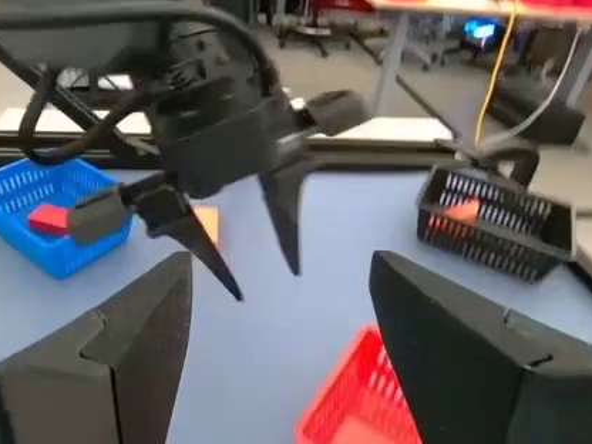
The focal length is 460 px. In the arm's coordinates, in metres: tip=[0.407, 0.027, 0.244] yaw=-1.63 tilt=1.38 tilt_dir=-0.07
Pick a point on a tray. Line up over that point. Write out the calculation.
Tray: pixel (365, 399)
Spot straight below the gripper: below the image
Offset right in the image ≈ 0.092 m
Offset up in the image ≈ 0.131 m
Image right, in the arm's axes = (cos(yaw), sin(yaw)) = (cos(-1.63), sin(-1.63)) = (-0.059, -0.998)
Image up, in the arm's axes = (-sin(yaw), cos(yaw)) = (0.998, -0.059)
Move = offset right · image right + offset up · image up = 0.092 · (-0.059, -0.998) + 0.131 · (0.998, -0.059) = (0.125, -0.100) m
Goal = tip + move = (0.407, 0.027) + (0.125, -0.100) = (0.532, -0.073) m
Distance to move = √(0.125² + (-0.100)²) = 0.160 m
Lined up already (within 0.02 m)? 0.160 ≥ 0.02, so no
